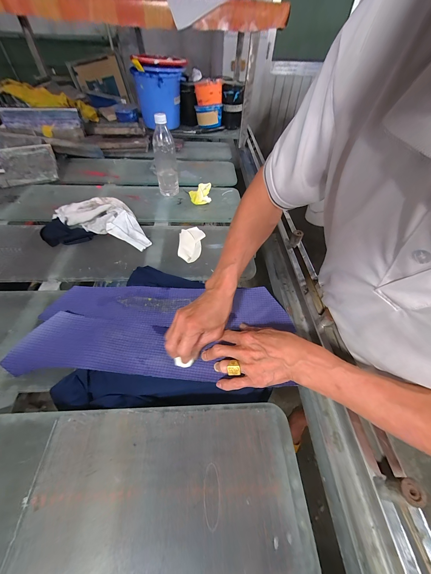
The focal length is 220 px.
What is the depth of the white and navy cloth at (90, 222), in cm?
56.7
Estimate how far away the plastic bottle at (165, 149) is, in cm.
63.6
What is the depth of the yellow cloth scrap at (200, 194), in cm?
66.7
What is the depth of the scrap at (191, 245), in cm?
54.7
